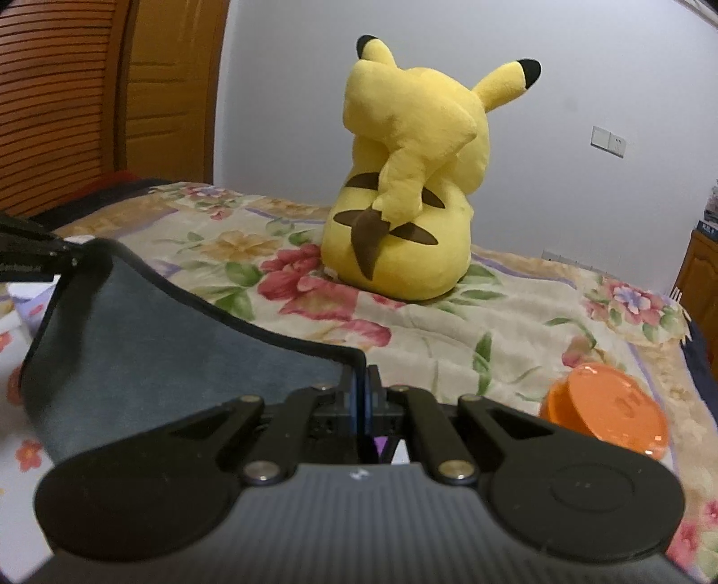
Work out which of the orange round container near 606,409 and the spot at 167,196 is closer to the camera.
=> The orange round container near 606,409.
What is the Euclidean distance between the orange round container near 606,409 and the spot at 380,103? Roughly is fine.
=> 16 inches.
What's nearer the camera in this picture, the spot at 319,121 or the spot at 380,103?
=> The spot at 380,103.
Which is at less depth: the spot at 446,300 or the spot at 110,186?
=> The spot at 446,300.
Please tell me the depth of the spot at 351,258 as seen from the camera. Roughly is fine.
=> 19 inches.
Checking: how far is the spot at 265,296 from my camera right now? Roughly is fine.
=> 18 inches.
